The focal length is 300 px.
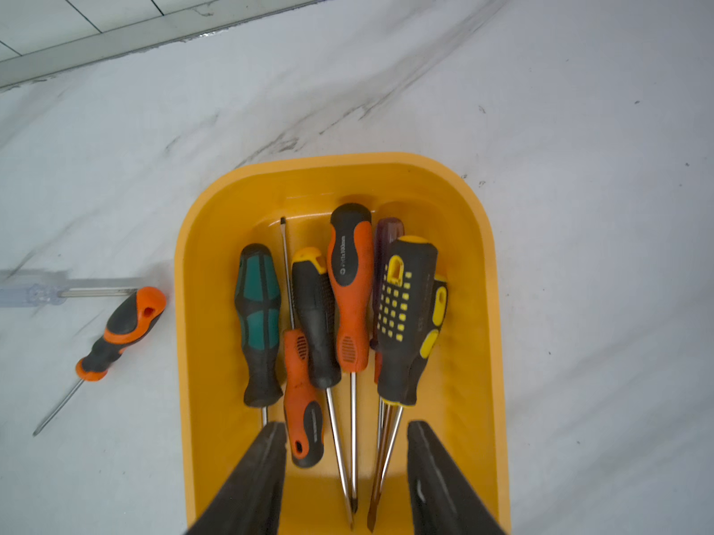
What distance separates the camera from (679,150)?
0.21 meters

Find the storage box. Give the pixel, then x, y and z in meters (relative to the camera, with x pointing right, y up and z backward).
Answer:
[193, 323], at (-0.091, -0.029, -0.163)

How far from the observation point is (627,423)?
20.9cm

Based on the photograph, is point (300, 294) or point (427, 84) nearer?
point (300, 294)

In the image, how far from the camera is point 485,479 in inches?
6.21

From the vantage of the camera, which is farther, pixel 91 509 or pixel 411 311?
pixel 91 509

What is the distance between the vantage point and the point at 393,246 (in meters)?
0.17

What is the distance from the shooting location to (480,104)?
0.708 ft

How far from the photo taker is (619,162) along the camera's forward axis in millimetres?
212

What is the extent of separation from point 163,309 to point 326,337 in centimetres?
12.3

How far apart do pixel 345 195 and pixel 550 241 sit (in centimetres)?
14.5

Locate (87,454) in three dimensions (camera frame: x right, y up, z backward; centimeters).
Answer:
(-20.9, -13.5, -22.3)

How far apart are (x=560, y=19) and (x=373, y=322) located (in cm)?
23.7

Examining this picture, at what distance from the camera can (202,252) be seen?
0.17 meters

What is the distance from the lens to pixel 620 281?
210 mm

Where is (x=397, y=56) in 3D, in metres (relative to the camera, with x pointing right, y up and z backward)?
(0.029, 0.143, -0.219)

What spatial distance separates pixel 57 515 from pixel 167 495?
9.2 centimetres

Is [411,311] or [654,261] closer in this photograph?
[411,311]
